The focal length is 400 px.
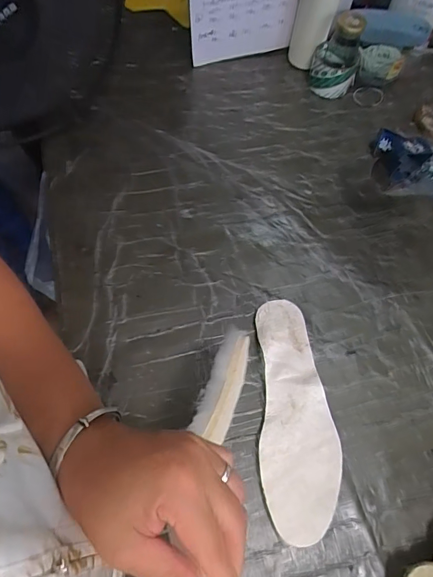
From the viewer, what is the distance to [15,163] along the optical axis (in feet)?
2.878

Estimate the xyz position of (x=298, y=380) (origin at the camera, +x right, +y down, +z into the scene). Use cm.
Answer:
(10.4, 11.8, 50.5)

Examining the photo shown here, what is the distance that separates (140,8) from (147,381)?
2.572ft

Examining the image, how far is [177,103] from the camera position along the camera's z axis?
71.7 cm

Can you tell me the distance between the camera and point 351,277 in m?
0.589

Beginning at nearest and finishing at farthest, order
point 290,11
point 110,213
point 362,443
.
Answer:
point 362,443, point 110,213, point 290,11

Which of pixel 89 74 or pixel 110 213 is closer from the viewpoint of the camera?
pixel 110 213

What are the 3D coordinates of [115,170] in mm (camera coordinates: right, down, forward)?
(-167, -195, 652)

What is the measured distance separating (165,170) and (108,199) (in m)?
0.109

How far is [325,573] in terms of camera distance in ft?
1.405

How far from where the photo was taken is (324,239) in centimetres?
62.1

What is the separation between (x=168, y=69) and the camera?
749mm

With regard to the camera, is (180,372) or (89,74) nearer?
(180,372)

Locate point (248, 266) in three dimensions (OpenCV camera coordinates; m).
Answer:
(0.047, -0.033, 0.593)

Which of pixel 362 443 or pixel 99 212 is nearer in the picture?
pixel 362 443

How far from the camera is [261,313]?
21.52 inches

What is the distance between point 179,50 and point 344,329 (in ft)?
1.987

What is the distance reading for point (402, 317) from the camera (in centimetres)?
56.3

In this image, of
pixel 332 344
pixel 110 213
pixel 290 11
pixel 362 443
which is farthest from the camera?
pixel 290 11

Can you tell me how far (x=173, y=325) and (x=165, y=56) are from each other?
54.9 cm

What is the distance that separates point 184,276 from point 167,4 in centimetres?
60.0

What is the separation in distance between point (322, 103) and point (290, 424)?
589 millimetres

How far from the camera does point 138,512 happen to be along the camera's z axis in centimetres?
21.3
